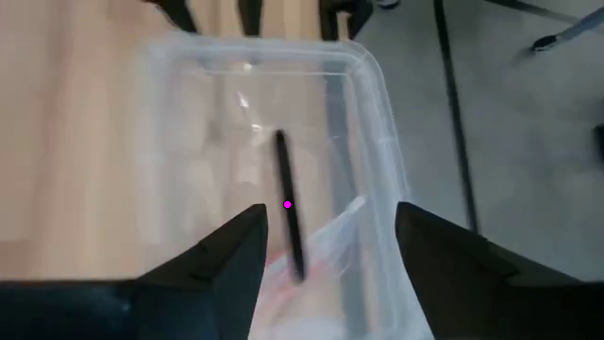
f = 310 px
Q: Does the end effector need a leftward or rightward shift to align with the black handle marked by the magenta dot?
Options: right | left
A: left
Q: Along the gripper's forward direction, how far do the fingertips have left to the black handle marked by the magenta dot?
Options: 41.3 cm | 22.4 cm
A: 22.4 cm
